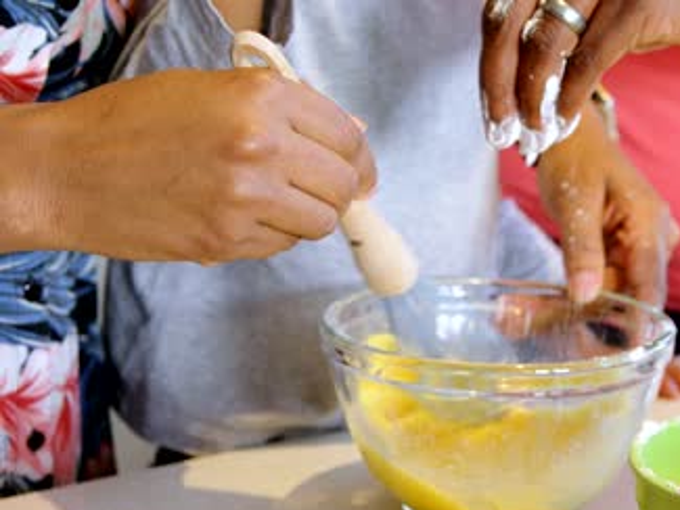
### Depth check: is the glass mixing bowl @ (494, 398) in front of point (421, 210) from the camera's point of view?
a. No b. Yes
b

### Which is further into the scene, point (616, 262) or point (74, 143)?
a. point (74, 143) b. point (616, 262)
b

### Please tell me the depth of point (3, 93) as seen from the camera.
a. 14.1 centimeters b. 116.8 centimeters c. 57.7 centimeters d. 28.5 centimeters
b

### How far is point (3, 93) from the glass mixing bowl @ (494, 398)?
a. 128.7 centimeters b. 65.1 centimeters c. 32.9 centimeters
c

